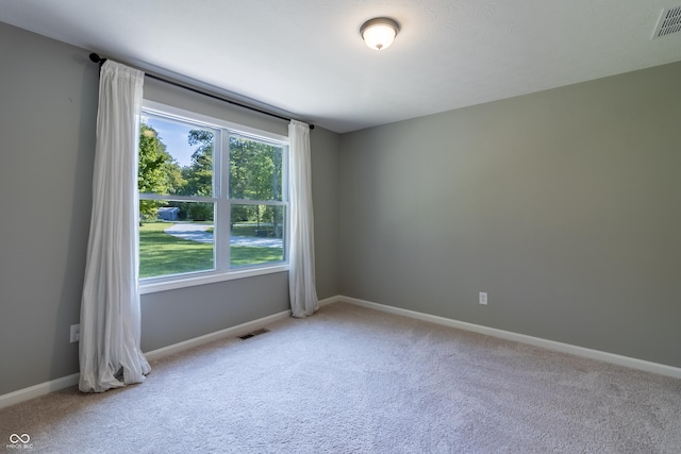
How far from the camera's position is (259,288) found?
3.54 m

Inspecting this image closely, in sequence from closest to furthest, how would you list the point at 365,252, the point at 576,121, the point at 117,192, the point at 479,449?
the point at 479,449 < the point at 117,192 < the point at 576,121 < the point at 365,252

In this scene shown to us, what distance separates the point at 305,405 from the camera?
2.01 m

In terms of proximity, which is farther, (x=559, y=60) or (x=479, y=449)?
(x=559, y=60)

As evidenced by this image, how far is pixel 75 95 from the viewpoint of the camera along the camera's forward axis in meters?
2.25

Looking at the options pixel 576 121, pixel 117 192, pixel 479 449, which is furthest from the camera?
pixel 576 121

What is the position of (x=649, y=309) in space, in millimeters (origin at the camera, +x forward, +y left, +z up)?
(2494, -2531, -680)

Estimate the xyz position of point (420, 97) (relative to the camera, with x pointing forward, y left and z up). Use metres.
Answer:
(3.13, -0.83, 1.34)

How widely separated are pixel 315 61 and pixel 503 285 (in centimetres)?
282

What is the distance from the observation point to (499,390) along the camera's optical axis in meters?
2.18

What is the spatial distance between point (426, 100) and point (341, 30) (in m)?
1.50

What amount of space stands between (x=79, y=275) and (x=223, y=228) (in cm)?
125

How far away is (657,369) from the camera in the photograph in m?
2.45

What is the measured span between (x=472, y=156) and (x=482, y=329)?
188cm

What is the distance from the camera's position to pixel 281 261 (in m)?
3.90

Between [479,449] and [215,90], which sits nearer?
[479,449]

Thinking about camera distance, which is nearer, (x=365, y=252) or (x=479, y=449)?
(x=479, y=449)

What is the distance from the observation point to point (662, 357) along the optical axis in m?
2.45

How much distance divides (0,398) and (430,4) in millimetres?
3613

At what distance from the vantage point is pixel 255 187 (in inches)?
141

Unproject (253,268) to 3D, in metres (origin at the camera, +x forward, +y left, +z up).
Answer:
(3.52, 1.00, -0.48)

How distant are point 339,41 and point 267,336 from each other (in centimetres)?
278

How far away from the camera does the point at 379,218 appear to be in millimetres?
4129
